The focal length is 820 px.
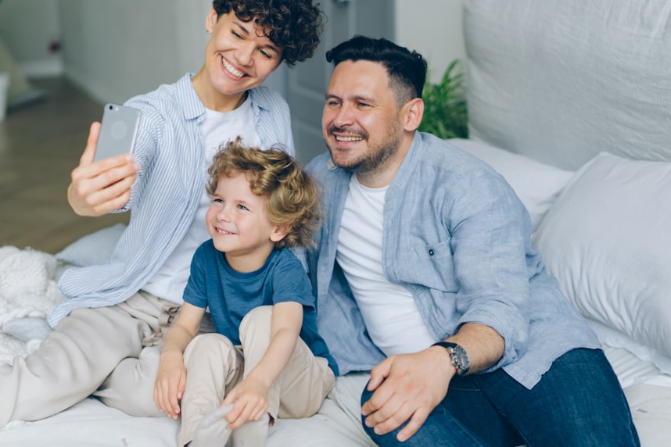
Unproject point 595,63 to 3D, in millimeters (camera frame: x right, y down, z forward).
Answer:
(681, -419, 2153)

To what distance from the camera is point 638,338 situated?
1.85 meters

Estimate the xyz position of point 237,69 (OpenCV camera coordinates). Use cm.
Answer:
(-22, -35, 187)

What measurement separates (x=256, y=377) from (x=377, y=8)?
8.55 ft

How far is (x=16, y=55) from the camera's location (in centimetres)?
787

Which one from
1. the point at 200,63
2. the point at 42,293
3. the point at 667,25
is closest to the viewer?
the point at 667,25

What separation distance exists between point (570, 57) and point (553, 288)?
2.39 ft

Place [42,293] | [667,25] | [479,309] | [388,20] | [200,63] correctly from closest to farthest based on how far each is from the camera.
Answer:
[479,309] < [667,25] < [42,293] < [388,20] < [200,63]

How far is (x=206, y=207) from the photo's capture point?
1.98 m

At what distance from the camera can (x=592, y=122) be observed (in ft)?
7.29

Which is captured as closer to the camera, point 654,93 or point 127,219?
point 654,93

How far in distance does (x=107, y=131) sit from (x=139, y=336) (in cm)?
55

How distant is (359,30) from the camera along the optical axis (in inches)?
158

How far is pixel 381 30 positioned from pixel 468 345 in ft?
7.97

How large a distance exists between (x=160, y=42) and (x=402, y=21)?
2381mm

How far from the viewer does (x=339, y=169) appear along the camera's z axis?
1.98 metres

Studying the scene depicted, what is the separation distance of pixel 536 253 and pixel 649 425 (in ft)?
1.47

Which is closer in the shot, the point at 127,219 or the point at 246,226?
the point at 246,226

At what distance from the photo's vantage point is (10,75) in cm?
670

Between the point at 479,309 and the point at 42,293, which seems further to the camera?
the point at 42,293

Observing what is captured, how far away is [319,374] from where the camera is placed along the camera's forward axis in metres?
1.78

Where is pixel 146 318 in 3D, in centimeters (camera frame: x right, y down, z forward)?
(-45, 23, 196)

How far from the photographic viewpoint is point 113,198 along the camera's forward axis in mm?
1510
